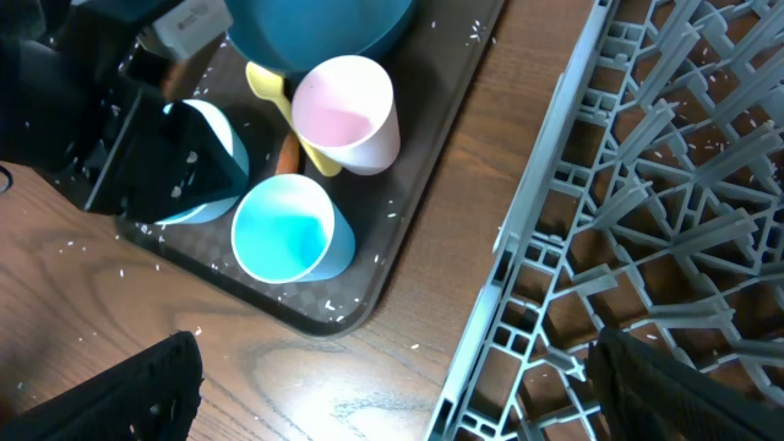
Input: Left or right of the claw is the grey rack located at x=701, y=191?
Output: Confirmed: right.
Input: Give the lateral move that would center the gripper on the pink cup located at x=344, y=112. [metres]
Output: I'd say 0.038 metres to the left.
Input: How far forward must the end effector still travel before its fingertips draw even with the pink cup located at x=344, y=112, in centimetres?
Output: The pink cup located at x=344, y=112 is 26.8 centimetres ahead.
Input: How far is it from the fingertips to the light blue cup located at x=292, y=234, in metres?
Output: 0.249 metres in a straight line.
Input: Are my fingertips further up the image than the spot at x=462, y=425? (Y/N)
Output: Y.
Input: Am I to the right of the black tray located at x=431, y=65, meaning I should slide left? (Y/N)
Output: N
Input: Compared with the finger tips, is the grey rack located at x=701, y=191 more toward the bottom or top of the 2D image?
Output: The grey rack located at x=701, y=191 is closer to the top edge than the finger tips.
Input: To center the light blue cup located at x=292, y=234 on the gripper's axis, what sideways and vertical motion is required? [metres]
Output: It's 0.081 metres to the left and 0.078 metres down in the gripper's frame.
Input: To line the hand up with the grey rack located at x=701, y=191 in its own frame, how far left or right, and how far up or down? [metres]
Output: Aligning the claw with the grey rack located at x=701, y=191 in the gripper frame takes 0.224 metres to the right and 0.029 metres down.
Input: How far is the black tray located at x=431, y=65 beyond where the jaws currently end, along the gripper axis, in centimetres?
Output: Looks like 32.8 centimetres.
